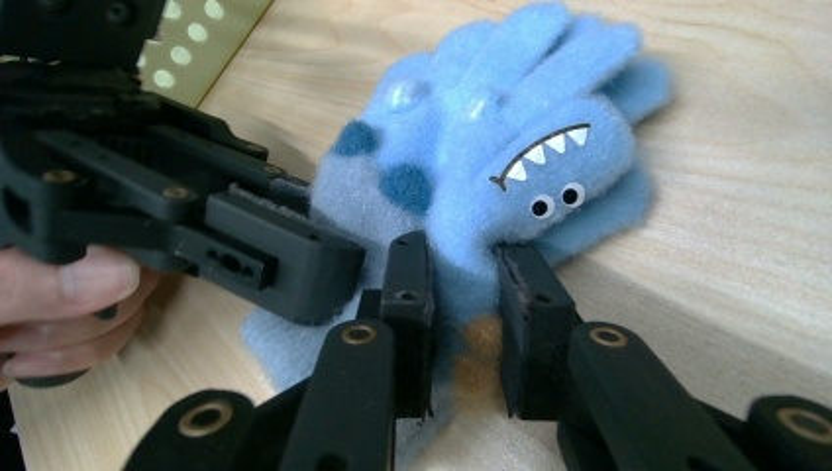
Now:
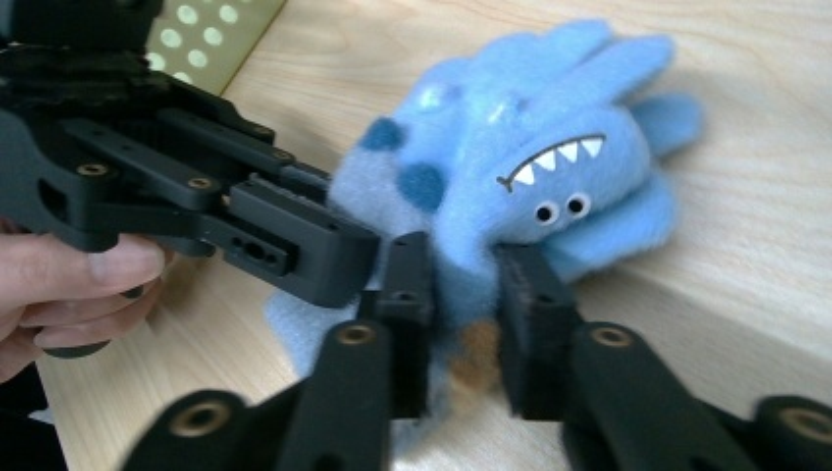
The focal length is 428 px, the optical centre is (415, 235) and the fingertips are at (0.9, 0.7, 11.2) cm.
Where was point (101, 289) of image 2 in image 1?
[72, 308]
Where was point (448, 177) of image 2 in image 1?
[433, 177]
